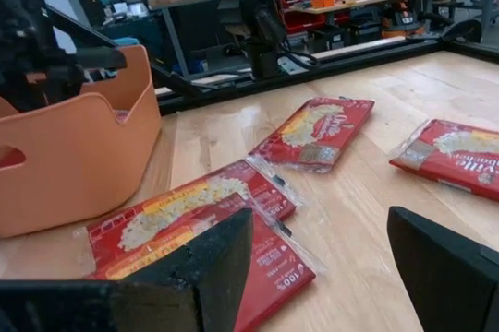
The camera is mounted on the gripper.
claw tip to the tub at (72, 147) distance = 23 centimeters
